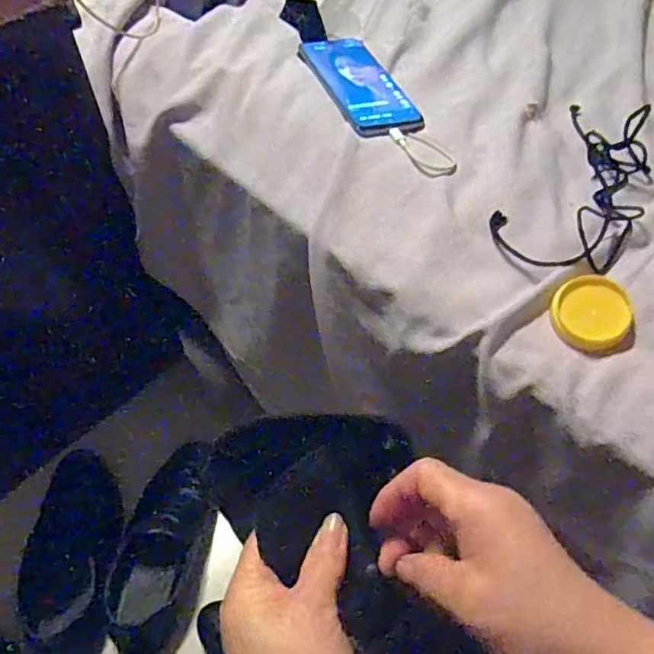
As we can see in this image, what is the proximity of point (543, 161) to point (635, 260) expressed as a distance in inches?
4.98

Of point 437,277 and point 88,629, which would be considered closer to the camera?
point 437,277

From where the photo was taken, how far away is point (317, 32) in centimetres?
66.1

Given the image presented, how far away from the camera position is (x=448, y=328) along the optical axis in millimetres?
479

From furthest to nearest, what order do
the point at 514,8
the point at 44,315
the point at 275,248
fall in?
the point at 44,315, the point at 514,8, the point at 275,248

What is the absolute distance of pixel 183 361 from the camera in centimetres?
82.9

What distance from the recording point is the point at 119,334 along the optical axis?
821 millimetres

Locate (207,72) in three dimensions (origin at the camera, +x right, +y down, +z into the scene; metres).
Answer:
(-0.119, -0.254, 0.602)

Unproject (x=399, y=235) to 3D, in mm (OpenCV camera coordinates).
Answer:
(62, -77, 512)

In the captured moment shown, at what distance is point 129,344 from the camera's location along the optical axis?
2.710ft

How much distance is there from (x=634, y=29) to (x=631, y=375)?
477mm

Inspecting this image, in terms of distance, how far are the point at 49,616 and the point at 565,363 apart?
67.7cm

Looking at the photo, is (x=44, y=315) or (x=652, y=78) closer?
(x=652, y=78)

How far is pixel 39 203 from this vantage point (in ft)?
2.489

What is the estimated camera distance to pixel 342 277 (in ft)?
1.756

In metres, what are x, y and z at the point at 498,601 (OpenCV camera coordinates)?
(0.074, 0.118, 0.260)

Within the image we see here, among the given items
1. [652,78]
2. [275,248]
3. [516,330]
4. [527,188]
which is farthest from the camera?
[652,78]

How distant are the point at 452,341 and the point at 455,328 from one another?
11 millimetres

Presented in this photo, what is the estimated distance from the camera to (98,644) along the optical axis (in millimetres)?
735

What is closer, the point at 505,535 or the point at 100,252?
the point at 505,535

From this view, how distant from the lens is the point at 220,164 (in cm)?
58.1

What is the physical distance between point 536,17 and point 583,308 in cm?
43.4

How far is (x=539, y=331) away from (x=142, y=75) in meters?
0.485
